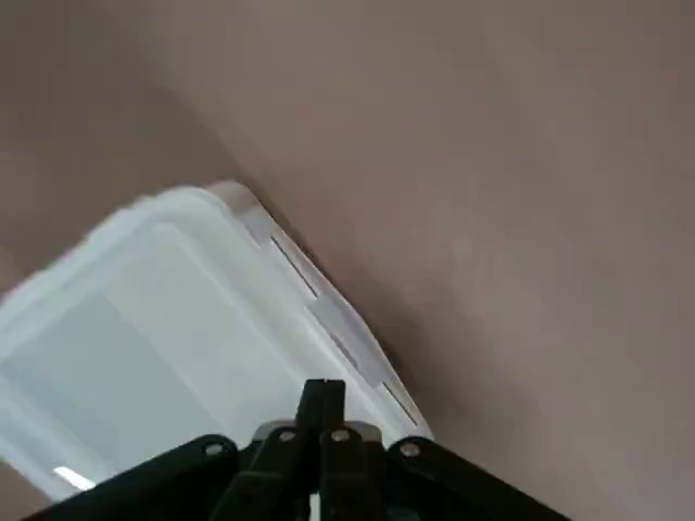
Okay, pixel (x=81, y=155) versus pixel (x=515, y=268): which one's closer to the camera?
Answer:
Pixel (x=81, y=155).
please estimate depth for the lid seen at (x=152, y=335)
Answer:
30.6 cm.
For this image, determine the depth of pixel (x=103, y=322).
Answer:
28.8 cm.
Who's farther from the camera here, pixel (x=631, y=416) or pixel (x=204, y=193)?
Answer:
Pixel (x=631, y=416).
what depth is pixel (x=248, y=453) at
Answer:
10.7 cm.
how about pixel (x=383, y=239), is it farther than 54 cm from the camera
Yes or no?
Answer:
No.
